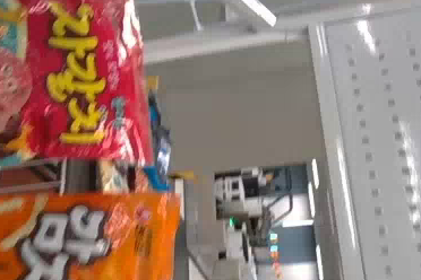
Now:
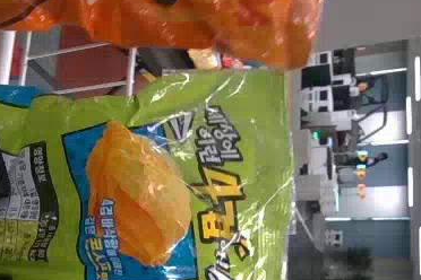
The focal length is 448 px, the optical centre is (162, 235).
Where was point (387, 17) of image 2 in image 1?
[274, 146]
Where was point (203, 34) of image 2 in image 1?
out of view
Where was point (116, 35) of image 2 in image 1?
out of view
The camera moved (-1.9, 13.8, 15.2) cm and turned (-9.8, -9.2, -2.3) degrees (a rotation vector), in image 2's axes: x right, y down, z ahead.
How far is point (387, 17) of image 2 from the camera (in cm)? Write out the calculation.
In image 1: (274, 146)
Lens distortion: too large to triangulate
Estimated depth ≈ 183.7 cm
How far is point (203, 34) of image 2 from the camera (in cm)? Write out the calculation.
In image 1: out of view, so can't triangulate
Estimated depth ≈ 20.3 cm
